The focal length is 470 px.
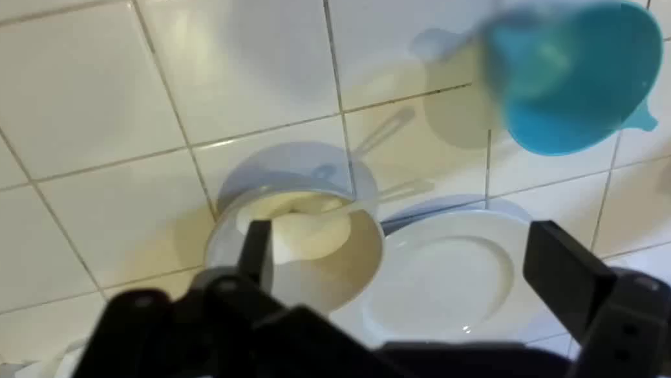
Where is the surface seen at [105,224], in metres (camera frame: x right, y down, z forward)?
(-0.176, 0.027, 0.354)

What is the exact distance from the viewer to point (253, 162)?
13.74 inches

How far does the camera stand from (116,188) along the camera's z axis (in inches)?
13.33

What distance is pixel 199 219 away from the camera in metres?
0.369

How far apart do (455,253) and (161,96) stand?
280 millimetres

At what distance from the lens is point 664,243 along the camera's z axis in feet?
1.629

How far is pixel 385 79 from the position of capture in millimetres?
331

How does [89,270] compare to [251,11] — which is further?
[89,270]

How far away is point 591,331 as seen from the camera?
0.094 meters

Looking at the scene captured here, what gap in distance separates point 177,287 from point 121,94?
7.06 inches

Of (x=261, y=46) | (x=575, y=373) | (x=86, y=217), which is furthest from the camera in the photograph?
(x=86, y=217)

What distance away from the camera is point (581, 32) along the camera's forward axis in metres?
0.321

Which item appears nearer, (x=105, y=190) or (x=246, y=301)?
(x=246, y=301)

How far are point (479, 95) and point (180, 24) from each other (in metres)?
0.214

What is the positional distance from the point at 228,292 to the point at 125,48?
231mm

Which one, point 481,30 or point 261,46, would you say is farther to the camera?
point 481,30

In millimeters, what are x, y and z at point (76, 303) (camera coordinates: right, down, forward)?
(-219, 96, 391)

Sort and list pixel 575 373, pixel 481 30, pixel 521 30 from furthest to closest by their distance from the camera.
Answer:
pixel 481 30
pixel 521 30
pixel 575 373

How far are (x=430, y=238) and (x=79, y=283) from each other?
11.50 inches

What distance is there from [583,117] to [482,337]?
272mm

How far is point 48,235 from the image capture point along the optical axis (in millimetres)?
350

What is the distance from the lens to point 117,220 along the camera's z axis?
353 millimetres

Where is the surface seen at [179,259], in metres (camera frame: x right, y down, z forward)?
(-0.129, 0.059, 0.387)
